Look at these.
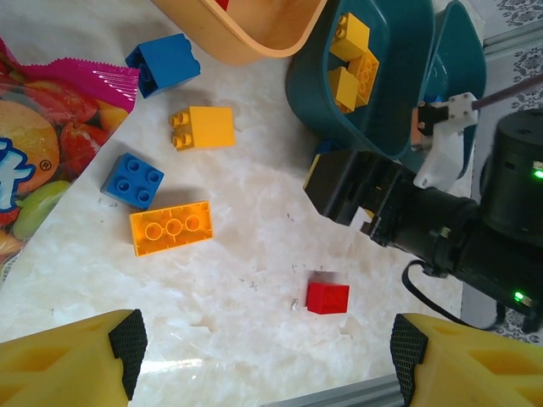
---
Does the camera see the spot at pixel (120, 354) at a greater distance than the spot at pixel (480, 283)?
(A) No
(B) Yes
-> A
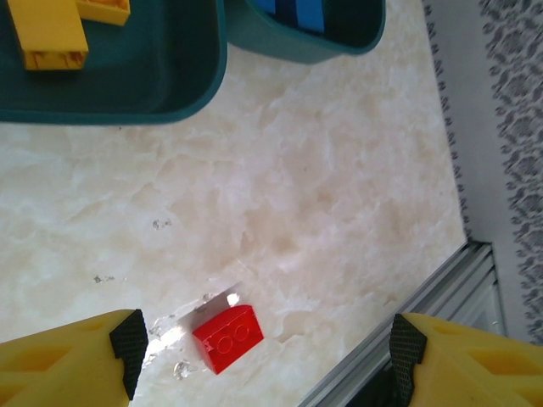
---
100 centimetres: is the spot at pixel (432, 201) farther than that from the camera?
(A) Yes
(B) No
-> B
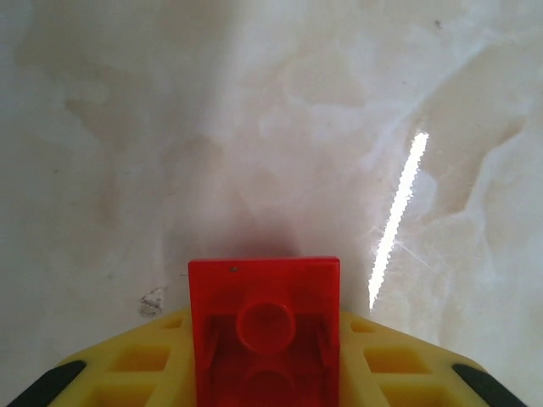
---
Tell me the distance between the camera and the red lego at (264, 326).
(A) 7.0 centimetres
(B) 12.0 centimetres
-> A
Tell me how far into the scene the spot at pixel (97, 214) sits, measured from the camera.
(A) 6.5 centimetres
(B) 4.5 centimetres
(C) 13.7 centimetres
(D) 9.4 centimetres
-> D
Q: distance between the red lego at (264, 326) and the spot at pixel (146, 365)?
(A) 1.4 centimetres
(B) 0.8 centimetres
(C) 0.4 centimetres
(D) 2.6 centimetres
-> D
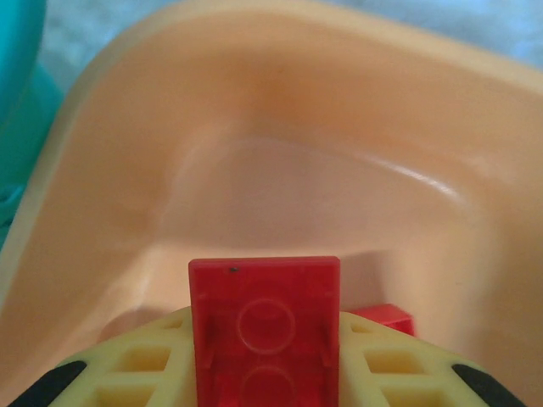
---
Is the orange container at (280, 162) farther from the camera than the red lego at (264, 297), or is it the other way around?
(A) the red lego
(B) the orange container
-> B
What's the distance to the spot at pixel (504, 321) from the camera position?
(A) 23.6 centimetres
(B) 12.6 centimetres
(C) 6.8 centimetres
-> B
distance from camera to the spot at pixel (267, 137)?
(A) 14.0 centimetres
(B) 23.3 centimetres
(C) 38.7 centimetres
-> A
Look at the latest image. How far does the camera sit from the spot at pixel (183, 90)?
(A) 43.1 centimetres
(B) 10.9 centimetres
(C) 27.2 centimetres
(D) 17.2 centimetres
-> B
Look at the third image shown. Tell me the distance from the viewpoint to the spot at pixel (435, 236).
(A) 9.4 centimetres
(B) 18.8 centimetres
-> A
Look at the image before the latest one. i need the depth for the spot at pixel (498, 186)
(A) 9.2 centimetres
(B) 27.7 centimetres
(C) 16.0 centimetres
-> A
